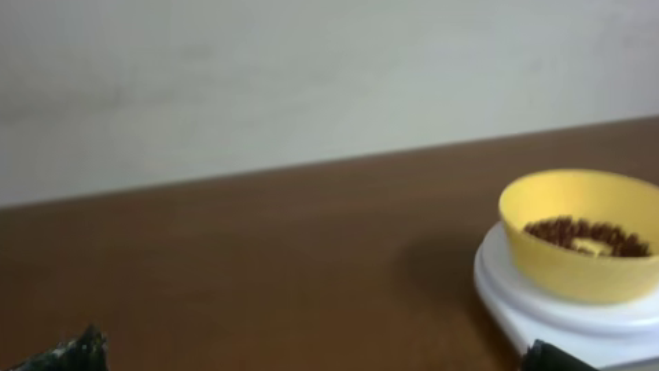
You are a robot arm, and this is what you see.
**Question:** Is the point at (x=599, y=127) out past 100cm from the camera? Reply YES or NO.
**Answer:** NO.

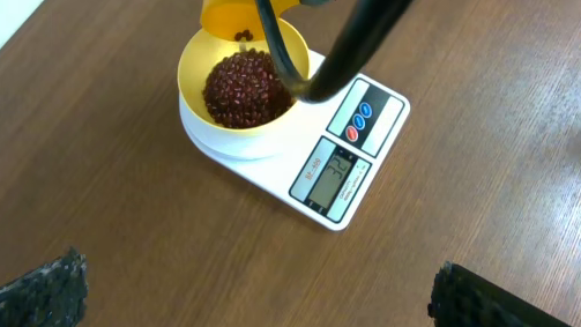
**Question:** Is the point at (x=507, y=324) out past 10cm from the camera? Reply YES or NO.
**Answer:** NO.

